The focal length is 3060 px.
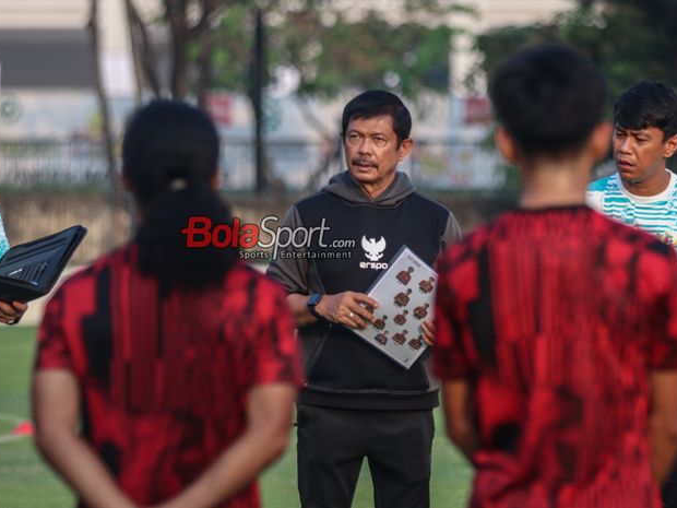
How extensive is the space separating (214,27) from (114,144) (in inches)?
625

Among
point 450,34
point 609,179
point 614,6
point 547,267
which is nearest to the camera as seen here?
point 547,267

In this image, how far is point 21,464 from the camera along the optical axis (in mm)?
21009

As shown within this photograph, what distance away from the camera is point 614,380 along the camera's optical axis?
23.9 feet

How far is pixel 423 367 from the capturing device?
1259 centimetres

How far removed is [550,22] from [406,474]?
45.2 m

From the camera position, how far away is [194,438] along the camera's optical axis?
24.2ft

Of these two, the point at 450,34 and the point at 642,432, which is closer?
the point at 642,432

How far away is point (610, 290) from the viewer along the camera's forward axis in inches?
284

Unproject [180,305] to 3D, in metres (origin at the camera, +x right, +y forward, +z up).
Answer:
(-0.38, 7.35, -0.12)

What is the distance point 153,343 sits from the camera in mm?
7363

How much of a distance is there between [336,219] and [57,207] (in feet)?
140

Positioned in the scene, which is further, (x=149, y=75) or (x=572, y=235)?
(x=149, y=75)

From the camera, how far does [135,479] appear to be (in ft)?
24.3

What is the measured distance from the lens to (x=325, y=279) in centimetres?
1274

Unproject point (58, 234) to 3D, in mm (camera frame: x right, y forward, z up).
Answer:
(-1110, 12134, 78)

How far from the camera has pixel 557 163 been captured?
7368mm

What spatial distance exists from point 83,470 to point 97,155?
50822mm

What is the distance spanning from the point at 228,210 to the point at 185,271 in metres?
0.29

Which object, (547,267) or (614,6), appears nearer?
(547,267)

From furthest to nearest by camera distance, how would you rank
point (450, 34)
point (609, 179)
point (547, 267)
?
point (450, 34) → point (609, 179) → point (547, 267)

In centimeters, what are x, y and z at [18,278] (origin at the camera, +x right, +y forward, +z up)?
(-120, 1145, -9)

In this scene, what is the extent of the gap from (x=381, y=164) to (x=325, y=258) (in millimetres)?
461
